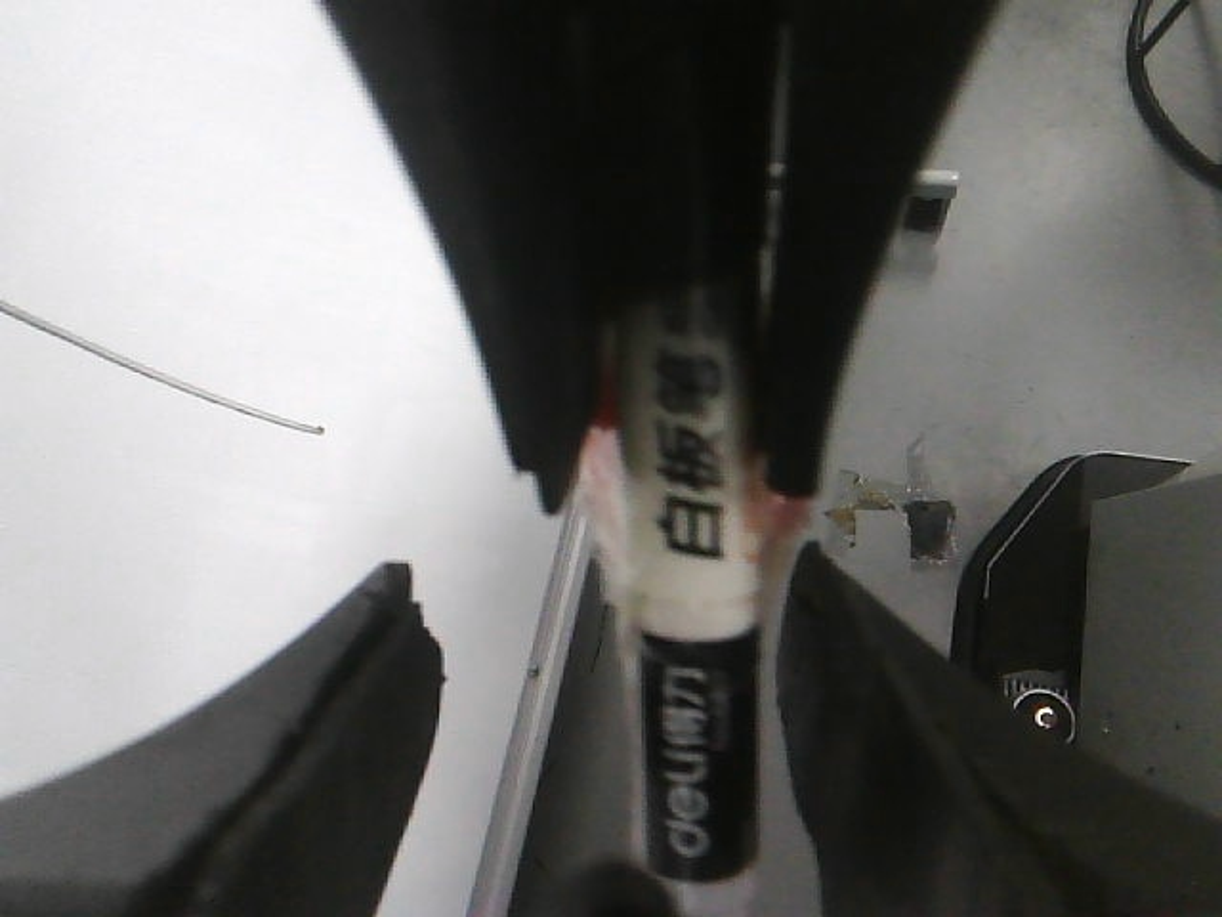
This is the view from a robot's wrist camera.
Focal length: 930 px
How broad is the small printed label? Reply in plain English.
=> Best guess: 1.2 cm.
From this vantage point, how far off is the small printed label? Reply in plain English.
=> Maybe 9.0 cm.
